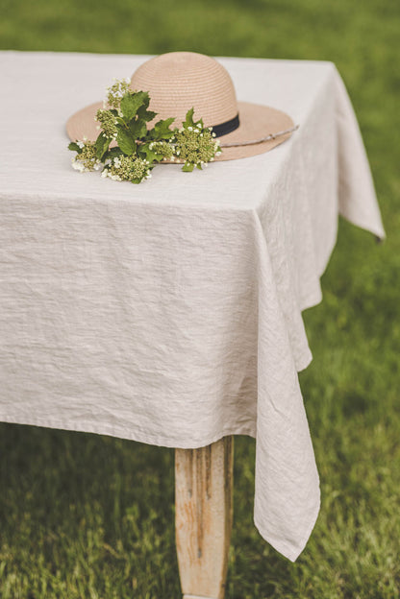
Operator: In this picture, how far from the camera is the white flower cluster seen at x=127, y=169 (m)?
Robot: Somewhere near 1.62 meters.
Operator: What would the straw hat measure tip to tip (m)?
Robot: I make the straw hat about 0.35 meters.
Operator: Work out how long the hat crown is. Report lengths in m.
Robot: 0.17 meters end to end.
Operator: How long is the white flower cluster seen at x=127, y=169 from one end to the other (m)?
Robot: 0.07 meters, roughly.
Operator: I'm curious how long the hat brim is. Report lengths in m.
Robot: It comes to about 0.37 meters.
